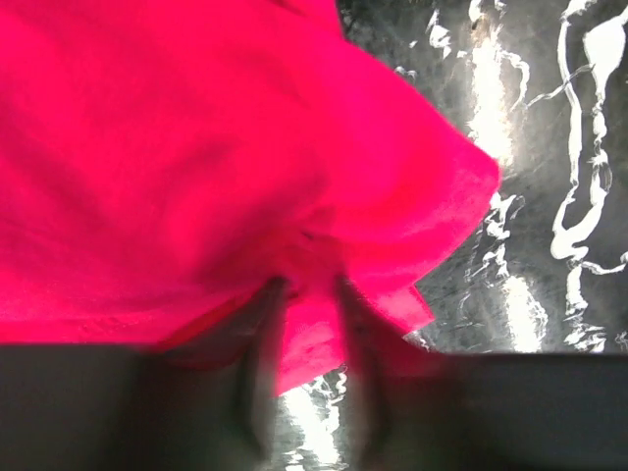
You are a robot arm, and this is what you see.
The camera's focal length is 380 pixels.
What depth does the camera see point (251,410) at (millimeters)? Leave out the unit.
75
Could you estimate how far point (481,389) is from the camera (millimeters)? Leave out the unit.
33
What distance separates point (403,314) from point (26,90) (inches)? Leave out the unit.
6
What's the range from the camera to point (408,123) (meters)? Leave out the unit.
0.13
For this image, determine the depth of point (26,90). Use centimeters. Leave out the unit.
11
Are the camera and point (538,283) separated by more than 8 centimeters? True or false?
true
